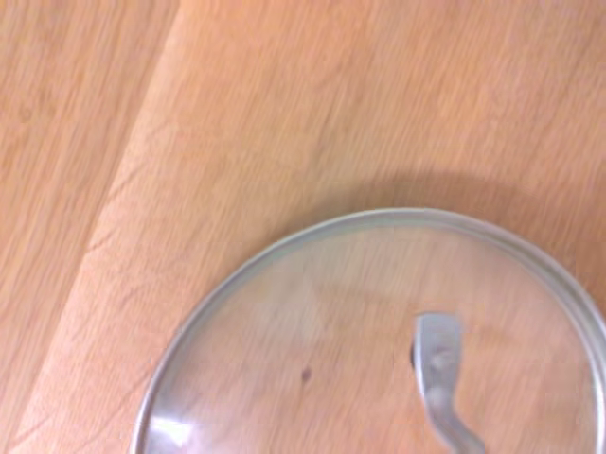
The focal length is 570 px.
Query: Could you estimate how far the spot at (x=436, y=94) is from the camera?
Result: 18.0cm
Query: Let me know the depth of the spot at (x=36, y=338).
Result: 16.7cm
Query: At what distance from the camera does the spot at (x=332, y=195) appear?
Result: 17.8cm
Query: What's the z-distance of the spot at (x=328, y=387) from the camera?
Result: 18.6cm
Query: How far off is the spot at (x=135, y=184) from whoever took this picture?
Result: 16.7cm
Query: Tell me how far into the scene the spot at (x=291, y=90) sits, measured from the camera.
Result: 17.2cm
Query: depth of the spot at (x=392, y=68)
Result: 17.6cm
